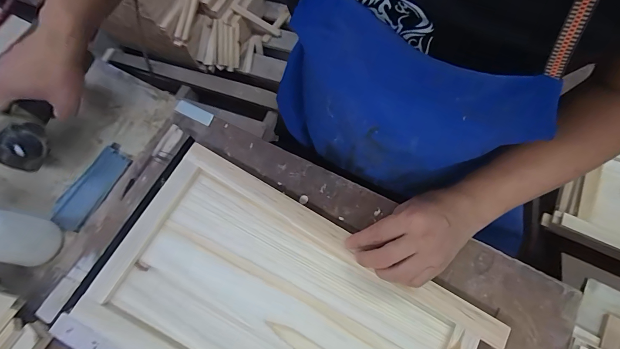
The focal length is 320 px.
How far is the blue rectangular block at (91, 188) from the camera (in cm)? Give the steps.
Edge pixels: (121, 151), (58, 227)
Real size ≈ 14.0 cm
Size in the image = √((121 - 58)² + (227 - 151)²) = 99 px
Depth = focal length · real size / size in the image = 320 · 14.0 / 99 = 45.3 cm
